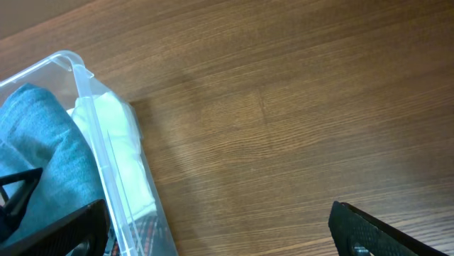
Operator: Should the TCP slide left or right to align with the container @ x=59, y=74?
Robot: Left
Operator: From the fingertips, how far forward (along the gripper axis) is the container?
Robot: 8.1 inches
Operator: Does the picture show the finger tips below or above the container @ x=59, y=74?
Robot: Below
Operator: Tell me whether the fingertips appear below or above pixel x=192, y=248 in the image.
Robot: Above
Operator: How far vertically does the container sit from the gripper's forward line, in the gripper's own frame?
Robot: 0.6 inches up
